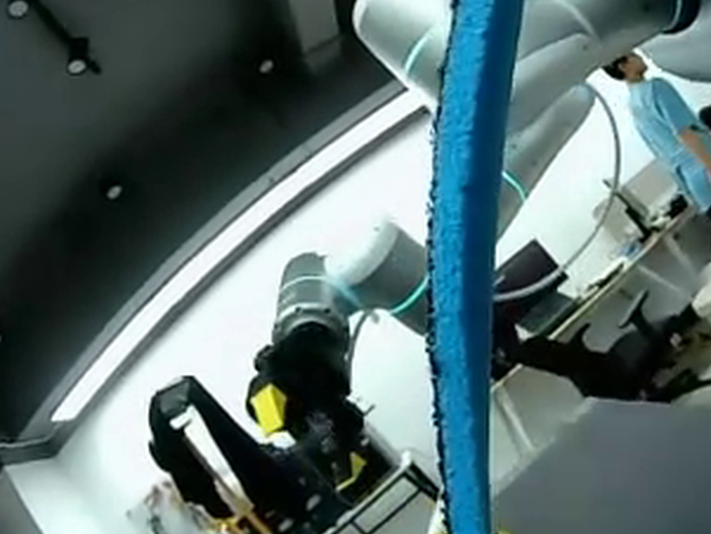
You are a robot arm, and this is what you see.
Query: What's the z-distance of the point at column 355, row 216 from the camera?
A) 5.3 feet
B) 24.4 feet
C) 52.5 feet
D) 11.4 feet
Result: D) 11.4 feet
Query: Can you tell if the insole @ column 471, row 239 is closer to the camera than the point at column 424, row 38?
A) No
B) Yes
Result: B) Yes
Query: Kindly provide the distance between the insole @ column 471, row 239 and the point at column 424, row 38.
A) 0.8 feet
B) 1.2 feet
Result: B) 1.2 feet
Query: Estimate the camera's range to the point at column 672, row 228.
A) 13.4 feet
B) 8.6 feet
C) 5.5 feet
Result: B) 8.6 feet
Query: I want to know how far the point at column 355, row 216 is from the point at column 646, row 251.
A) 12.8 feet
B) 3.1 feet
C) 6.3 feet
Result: C) 6.3 feet
